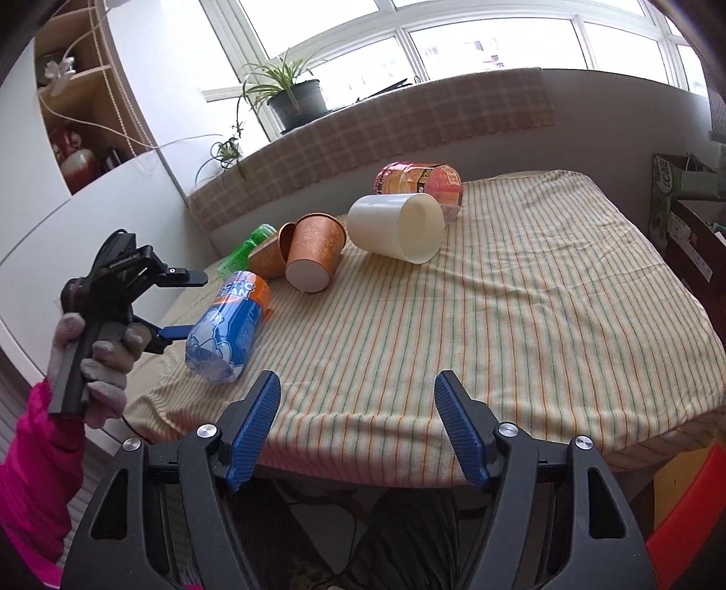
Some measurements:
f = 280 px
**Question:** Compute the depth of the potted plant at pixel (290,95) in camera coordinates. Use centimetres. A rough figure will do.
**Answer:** 52

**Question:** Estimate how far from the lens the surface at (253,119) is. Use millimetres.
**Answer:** 1055

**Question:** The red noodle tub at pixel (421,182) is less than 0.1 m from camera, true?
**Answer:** no

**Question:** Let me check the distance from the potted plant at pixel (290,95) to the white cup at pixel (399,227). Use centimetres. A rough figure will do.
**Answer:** 54

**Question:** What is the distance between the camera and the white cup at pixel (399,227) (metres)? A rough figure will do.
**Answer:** 0.25

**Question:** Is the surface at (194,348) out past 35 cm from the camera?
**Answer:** no

